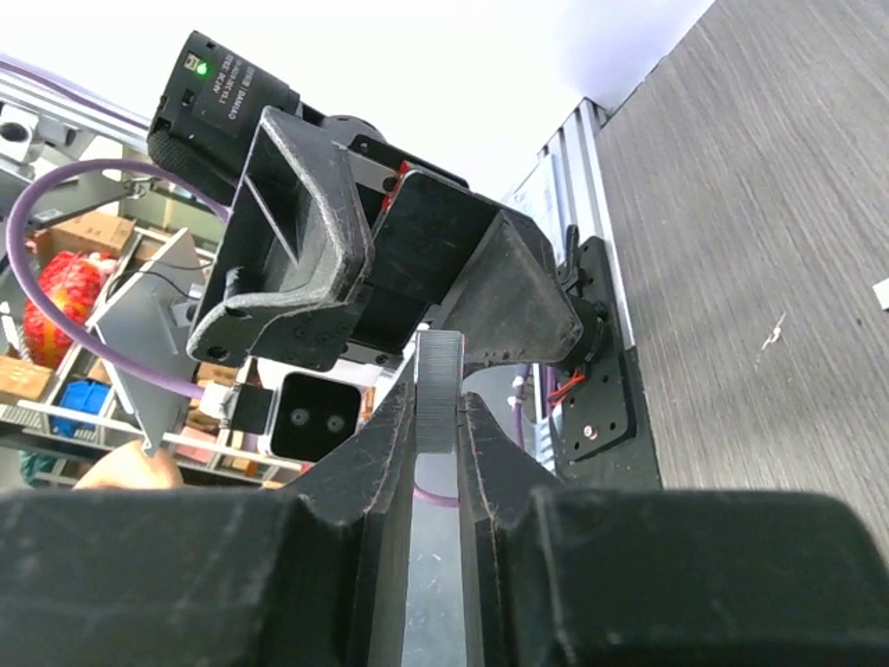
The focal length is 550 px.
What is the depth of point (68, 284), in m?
3.280
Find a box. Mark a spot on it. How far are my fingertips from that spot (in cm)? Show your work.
Where the fingertips would meet: pixel (436, 398), depth: about 14.9 cm
Box: pixel (22, 378), depth: about 302.3 cm
Forward = object depth - fingertip depth = 302.3 - 14.9 = 287.4 cm
Right of the fingertips: about -237.8 cm
Down from the fingertips: about 23.8 cm
Distance = sqrt(forward^2 + right^2 + down^2) = sqrt(287.4^2 + (-237.8)^2 + 23.8^2) = 373.8 cm
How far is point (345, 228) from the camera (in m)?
0.142
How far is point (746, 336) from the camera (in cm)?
32.7
